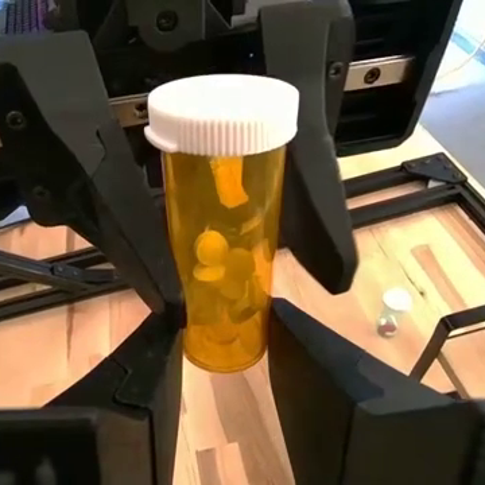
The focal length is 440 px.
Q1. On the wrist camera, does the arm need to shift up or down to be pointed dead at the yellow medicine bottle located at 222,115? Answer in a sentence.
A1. In the wrist camera frame, the gripper points at the yellow medicine bottle located at 222,115 by going up.

